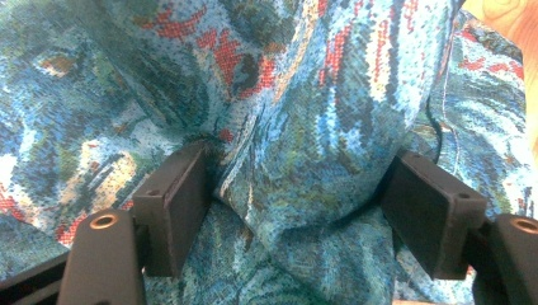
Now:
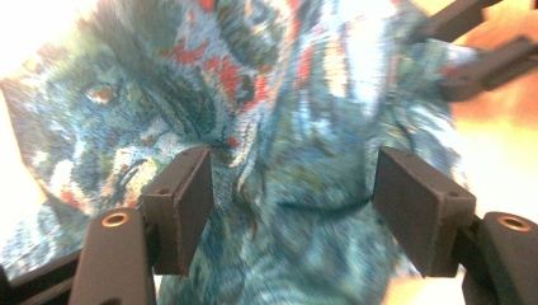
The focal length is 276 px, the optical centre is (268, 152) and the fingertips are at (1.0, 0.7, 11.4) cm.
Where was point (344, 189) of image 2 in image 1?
[356, 202]
